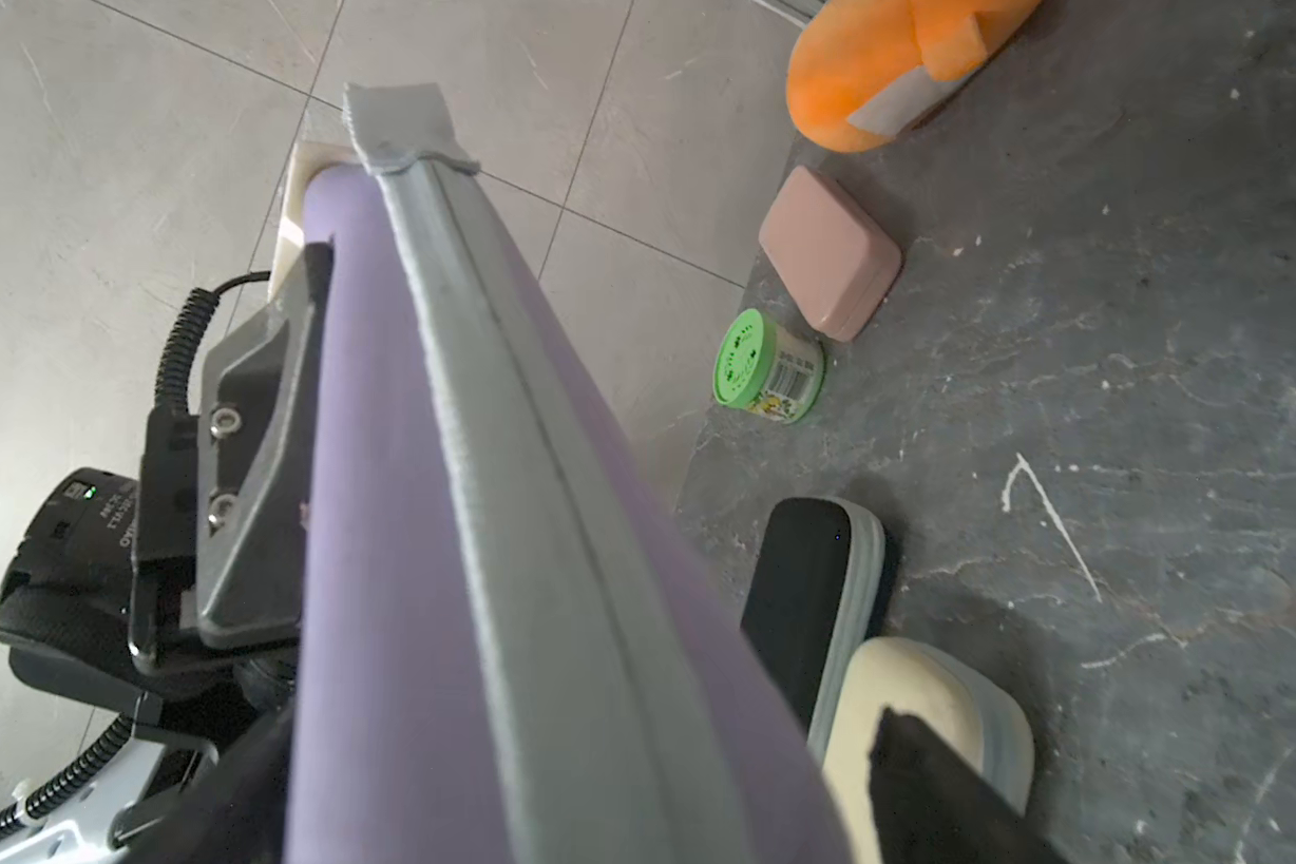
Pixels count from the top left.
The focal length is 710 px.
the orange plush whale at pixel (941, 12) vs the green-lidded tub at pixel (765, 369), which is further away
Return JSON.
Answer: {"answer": "green-lidded tub"}
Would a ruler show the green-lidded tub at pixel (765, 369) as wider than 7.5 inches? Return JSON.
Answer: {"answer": false}
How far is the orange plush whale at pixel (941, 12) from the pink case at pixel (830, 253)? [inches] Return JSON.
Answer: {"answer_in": 5.9}
